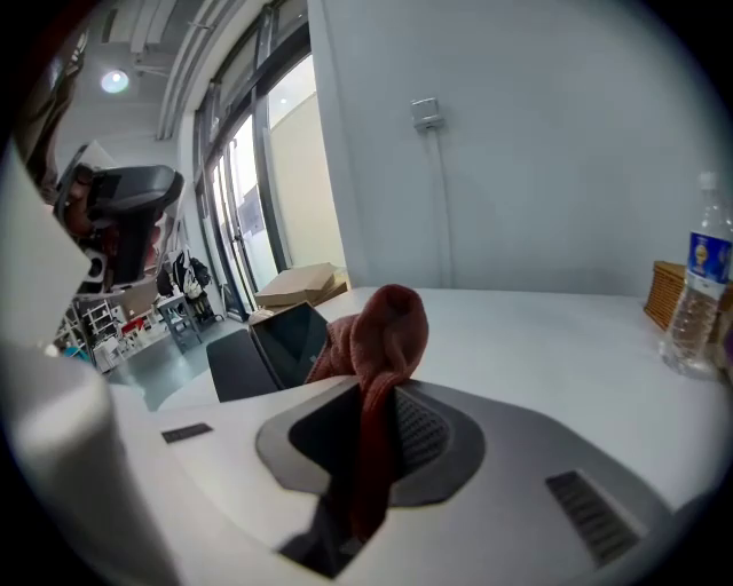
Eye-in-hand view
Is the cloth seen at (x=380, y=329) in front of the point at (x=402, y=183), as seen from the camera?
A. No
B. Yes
B.
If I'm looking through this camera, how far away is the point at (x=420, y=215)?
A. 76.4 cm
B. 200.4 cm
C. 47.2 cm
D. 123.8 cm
C.
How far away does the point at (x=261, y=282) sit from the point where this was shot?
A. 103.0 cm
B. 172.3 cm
B.
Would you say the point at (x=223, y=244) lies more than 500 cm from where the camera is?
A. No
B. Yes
A.
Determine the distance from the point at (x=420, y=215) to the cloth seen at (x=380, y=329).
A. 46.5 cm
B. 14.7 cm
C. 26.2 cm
A.
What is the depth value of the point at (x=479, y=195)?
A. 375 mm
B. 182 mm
A.
